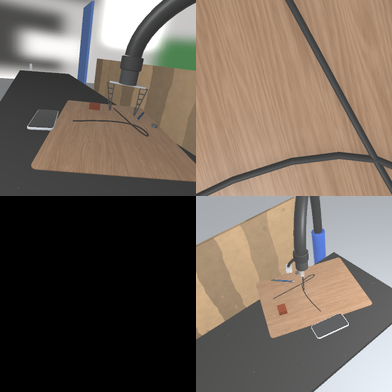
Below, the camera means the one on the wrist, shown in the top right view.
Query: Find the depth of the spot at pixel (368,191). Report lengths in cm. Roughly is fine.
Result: 14cm
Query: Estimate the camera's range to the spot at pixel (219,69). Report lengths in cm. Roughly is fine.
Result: 15cm
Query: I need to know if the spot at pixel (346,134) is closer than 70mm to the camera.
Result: no
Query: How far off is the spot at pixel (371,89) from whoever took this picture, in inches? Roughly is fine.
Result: 5in
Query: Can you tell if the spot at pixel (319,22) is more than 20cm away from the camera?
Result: no
